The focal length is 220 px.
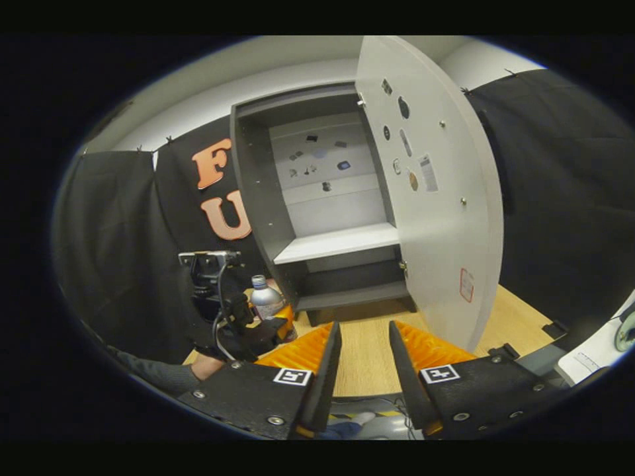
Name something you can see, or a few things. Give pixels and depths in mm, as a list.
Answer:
- door [437,184]: 226 mm

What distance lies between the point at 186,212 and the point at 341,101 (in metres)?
1.04

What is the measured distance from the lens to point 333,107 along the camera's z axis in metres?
0.65

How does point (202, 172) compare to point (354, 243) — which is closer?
point (354, 243)

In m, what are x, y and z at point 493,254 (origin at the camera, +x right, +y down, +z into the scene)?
(0.159, 0.017, 0.143)

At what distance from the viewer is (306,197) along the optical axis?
89.9 centimetres

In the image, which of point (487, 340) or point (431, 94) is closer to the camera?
point (431, 94)

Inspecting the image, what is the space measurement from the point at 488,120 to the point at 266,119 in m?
1.17

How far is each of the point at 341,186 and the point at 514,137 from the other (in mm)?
990

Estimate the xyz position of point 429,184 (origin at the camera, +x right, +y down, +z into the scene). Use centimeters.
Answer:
(15.0, -8.6, 24.9)

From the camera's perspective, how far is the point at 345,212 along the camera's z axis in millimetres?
903

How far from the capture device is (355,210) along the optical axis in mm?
894

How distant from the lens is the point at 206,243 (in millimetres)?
1129

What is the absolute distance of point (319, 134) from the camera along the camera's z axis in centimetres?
80.6

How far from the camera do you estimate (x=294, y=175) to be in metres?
0.87

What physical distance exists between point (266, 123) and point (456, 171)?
793 mm

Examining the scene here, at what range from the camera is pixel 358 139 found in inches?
31.48

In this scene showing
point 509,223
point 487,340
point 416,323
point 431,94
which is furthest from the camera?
point 509,223
